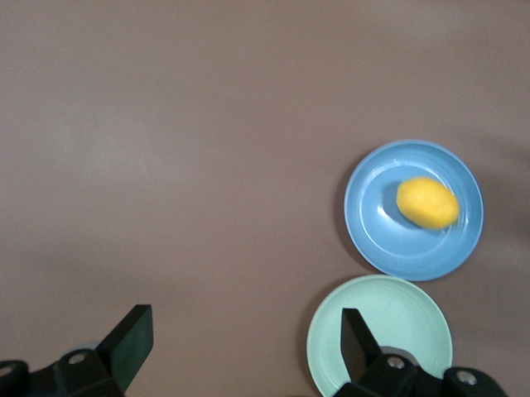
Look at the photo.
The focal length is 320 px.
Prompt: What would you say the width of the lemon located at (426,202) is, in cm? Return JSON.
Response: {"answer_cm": 7.9}

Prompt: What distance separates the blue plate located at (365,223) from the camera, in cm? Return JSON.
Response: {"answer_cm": 46.2}

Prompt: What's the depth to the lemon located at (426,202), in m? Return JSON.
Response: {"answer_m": 0.416}

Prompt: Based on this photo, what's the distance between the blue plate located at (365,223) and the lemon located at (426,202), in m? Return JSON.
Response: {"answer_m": 0.087}

